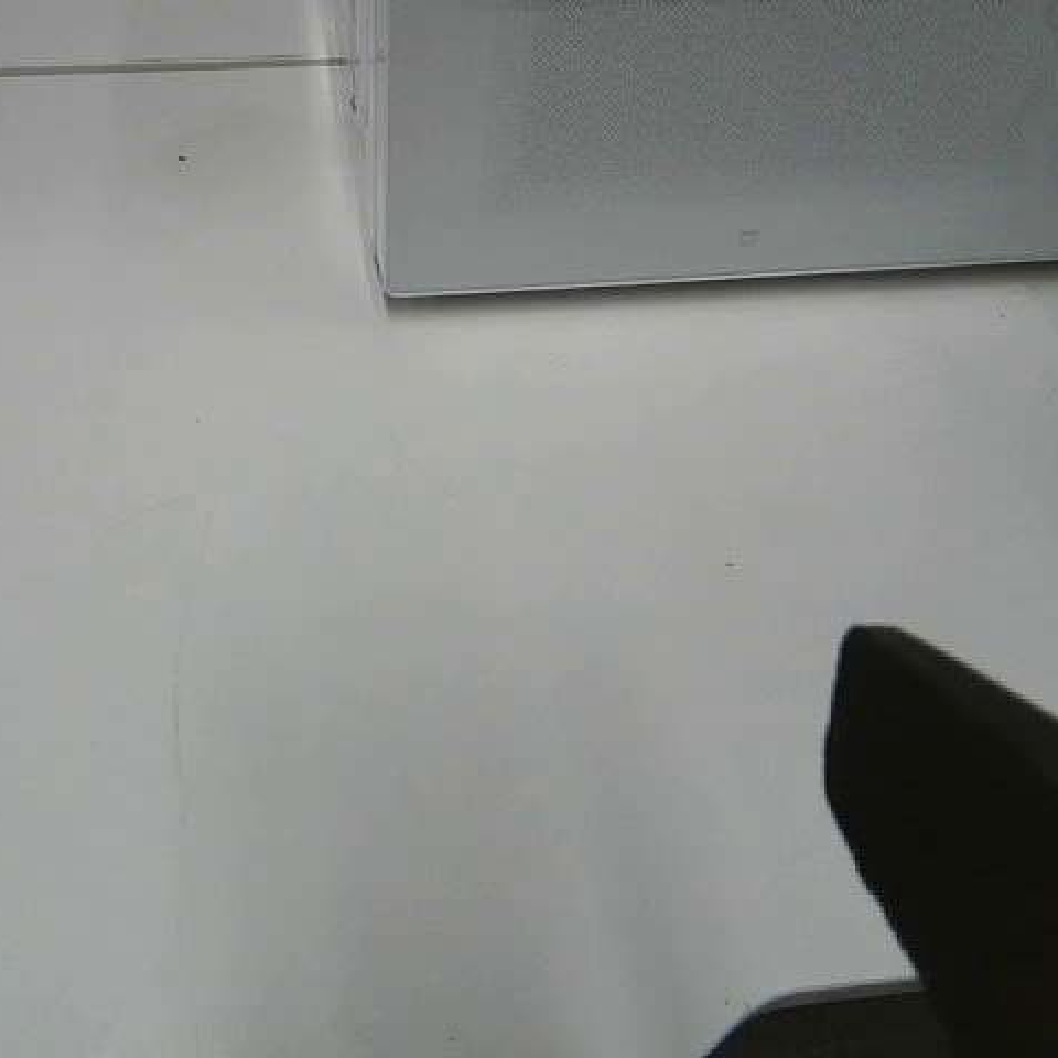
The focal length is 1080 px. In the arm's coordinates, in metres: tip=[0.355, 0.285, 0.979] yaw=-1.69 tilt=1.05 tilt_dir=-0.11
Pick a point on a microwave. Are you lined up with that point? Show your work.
Microwave: at (547, 144)
Where the gripper would land, going straight down: below the picture
Offset right in the picture ≈ 0.067 m
Offset up in the picture ≈ 0.379 m
Picture right, in the arm's axes = (cos(yaw), sin(yaw)) = (cos(-1.69), sin(-1.69)) = (-0.119, -0.993)
Picture up, in the arm's axes = (-sin(yaw), cos(yaw)) = (0.993, -0.119)
Move = offset right × picture right + offset up × picture up = 0.067 × (-0.119, -0.993) + 0.379 × (0.993, -0.119) = (0.368, -0.112) m
Goal = tip + move = (0.355, 0.285) + (0.368, -0.112) = (0.723, 0.173) m
Length of the move = √(0.368² + (-0.112)²) = 0.385 m
Lined up (within 0.02 m)? 0.385 ≥ 0.02, so no
